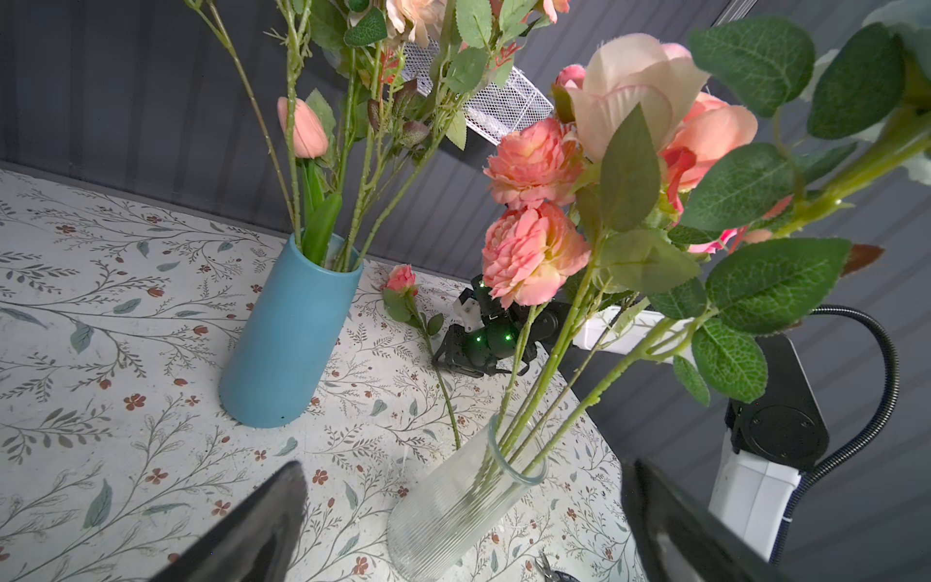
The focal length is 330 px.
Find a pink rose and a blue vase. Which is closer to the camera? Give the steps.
Pink rose: at (535, 251), depth ≈ 21.0 cm
Blue vase: at (273, 372), depth ≈ 33.0 cm
Depths: 21.0 < 33.0
Answer: pink rose
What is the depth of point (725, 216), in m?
0.147
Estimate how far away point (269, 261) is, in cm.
56.7
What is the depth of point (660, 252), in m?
0.170
